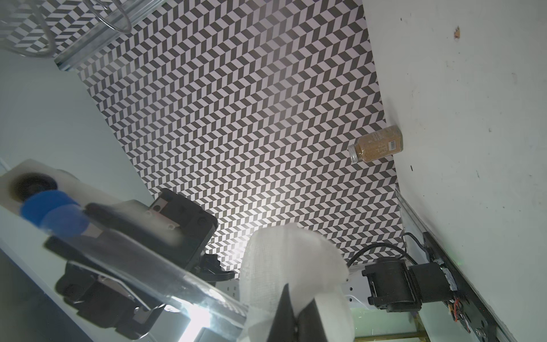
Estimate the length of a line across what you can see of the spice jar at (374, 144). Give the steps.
True size: about 5.9 cm
Endpoints: (371, 133), (380, 158)
Apparent size = sqrt((380 - 371)^2 + (158 - 133)^2) = 27 px
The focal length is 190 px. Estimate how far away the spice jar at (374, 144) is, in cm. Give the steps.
Distance = focal length * true size / apparent size = 190 * 5.9 / 27 = 41.5 cm
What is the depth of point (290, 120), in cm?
60.6
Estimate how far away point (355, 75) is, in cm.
53.0
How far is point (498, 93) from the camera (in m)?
0.153
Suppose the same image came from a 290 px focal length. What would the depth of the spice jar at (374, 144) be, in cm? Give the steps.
Distance = focal length * true size / apparent size = 290 * 5.9 / 27 = 63.4 cm
